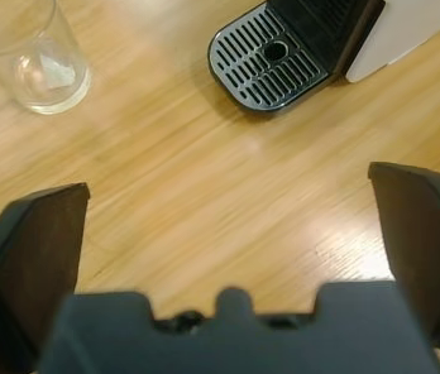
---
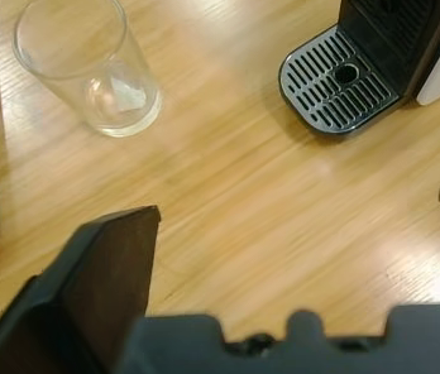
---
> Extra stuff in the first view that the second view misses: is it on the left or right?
right
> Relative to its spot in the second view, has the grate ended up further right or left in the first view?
left
